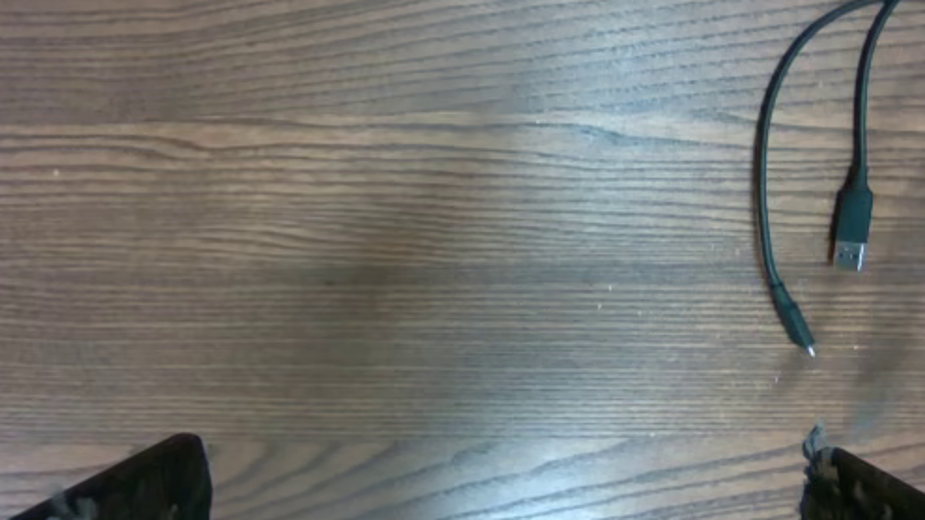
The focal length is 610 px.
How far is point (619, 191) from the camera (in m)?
0.295
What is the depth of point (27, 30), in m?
0.284
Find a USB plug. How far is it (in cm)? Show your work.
Location: (853, 219)
Endpoints: (851, 270), (855, 186)
Size in pixels = √((855 − 851)² + (270 − 186)²) = 84 px
True size ≈ 4.1 cm
Distance from the camera = focal length × true size / size in pixels = 610 × 4.1 / 84 = 29.8 cm
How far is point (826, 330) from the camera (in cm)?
30.5
